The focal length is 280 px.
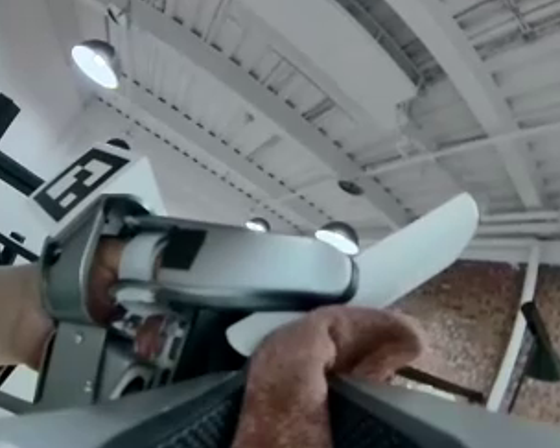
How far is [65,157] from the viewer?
439.7 cm

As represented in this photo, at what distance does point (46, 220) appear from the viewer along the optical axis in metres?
0.117

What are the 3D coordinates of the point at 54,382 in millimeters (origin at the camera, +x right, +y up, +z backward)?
(-102, -69, -93)

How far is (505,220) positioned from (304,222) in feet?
12.375

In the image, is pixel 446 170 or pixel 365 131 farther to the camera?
pixel 365 131

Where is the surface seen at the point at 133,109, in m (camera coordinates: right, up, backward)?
(-2.641, 2.087, -4.550)

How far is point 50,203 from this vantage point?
0.128 m

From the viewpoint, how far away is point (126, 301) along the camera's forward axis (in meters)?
0.117

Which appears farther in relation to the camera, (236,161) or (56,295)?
(236,161)

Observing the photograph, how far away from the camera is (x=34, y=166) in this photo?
404.3 cm

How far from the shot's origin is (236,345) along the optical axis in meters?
0.110

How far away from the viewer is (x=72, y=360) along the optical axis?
9.8cm

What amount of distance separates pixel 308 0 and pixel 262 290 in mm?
2133

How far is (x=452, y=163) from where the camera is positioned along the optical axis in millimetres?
2500

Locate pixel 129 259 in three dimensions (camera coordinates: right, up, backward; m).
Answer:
(-0.068, -0.015, -0.116)

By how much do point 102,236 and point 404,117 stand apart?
2365mm

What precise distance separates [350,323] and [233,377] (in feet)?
0.167

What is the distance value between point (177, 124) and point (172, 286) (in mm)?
4828

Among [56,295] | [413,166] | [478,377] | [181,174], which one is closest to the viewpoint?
[56,295]

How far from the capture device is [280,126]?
3027 mm

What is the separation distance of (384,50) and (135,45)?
3.101 meters

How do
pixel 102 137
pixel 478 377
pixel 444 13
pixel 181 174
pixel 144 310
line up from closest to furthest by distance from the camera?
pixel 144 310 < pixel 444 13 < pixel 478 377 < pixel 102 137 < pixel 181 174

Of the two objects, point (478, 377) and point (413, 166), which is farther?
point (413, 166)
